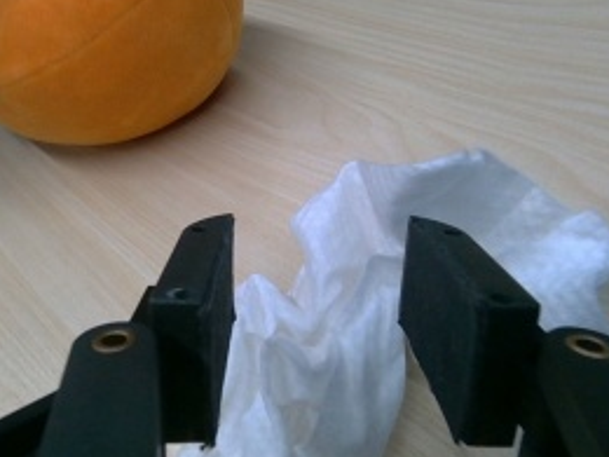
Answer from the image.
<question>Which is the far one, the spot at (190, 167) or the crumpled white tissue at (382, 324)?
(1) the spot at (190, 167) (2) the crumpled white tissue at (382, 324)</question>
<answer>1</answer>
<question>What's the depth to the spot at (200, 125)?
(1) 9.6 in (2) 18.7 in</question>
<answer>1</answer>
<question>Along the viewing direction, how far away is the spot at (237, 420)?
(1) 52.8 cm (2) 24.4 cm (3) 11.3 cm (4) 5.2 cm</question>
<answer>3</answer>
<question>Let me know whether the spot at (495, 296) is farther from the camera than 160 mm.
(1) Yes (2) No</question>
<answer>2</answer>
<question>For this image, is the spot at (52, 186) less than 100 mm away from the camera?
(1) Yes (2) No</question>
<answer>2</answer>
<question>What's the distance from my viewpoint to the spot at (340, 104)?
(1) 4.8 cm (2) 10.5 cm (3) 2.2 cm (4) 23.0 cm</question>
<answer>4</answer>
